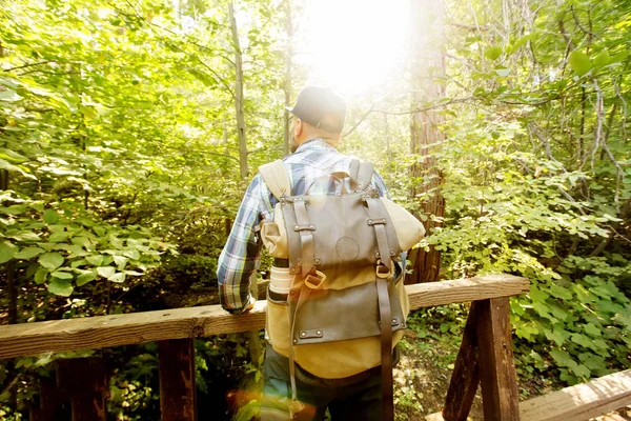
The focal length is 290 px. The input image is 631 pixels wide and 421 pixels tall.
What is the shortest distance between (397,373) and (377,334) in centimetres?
358

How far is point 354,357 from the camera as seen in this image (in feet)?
3.57

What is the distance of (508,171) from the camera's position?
416 cm

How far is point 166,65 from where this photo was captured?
3605 mm

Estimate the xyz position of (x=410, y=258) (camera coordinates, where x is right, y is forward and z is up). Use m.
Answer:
(1.82, 5.50, -0.91)

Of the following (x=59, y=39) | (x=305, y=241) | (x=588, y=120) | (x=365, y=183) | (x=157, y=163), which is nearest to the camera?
(x=305, y=241)

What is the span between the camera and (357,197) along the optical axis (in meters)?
1.15

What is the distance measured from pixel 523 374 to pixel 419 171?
3.39 meters

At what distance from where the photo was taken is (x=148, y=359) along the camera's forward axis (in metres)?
3.95

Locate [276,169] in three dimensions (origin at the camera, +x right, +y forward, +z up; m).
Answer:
(-0.16, 1.18, 0.17)

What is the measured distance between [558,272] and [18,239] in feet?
26.1

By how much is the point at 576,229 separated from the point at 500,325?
2589mm

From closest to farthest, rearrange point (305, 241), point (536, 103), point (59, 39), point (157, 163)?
point (305, 241) < point (536, 103) < point (59, 39) < point (157, 163)

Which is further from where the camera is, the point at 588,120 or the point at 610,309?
the point at 588,120

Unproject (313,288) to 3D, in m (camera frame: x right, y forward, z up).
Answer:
(-0.01, 1.02, -0.28)

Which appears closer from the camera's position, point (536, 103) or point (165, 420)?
point (165, 420)

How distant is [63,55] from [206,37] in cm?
200

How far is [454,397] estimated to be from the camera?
203 cm

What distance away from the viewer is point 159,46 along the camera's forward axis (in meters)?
3.35

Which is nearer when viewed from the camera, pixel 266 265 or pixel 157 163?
pixel 157 163

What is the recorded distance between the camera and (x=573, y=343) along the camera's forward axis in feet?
14.4

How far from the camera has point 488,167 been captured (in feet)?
17.4

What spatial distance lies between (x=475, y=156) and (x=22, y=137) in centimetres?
533
